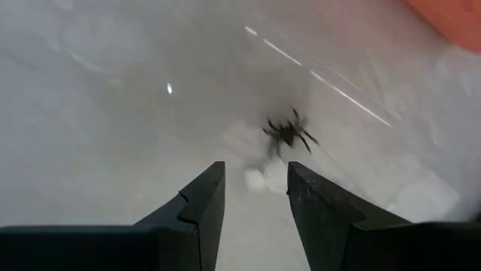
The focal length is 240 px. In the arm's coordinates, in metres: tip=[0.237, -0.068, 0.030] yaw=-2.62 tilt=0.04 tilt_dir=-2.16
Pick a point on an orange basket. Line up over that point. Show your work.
Orange basket: at (453, 15)
Going straight down, the gripper lands at: (254, 145)
Gap right in the picture ≈ 0.089 m
Gap up in the picture ≈ 0.069 m
Picture right, in the arm's axes = (cos(yaw), sin(yaw)) = (cos(-2.62), sin(-2.62)) = (-0.867, -0.498)
Picture up, in the arm's axes = (-sin(yaw), cos(yaw)) = (0.498, -0.867)
Move = gap right × picture right + gap up × picture up = 0.089 × (-0.867, -0.498) + 0.069 × (0.498, -0.867) = (-0.043, -0.104) m
Goal = tip + move = (0.237, -0.068) + (-0.043, -0.104) = (0.194, -0.172) m
Length of the move = √((-0.043)² + (-0.104)²) = 0.113 m
Lined up before the move (within 0.02 m)? 0.113 ≥ 0.02, so no
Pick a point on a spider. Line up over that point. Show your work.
Spider: at (282, 132)
Going straight down, the gripper lands at: (254, 145)
Gap right in the picture ≈ 0.017 m
Gap up in the picture ≈ 0.007 m
Picture right, in the arm's axes = (cos(yaw), sin(yaw)) = (cos(-2.62), sin(-2.62)) = (-0.867, -0.498)
Picture up, in the arm's axes = (-sin(yaw), cos(yaw)) = (0.498, -0.867)
Move = gap right × picture right + gap up × picture up = 0.017 × (-0.867, -0.498) + 0.007 × (0.498, -0.867) = (-0.011, -0.015) m
Goal = tip + move = (0.237, -0.068) + (-0.011, -0.015) = (0.226, -0.083) m
Length of the move = √((-0.011)² + (-0.015)²) = 0.019 m
Lined up before the move (within 0.02 m)? 0.019 < 0.02, so yes
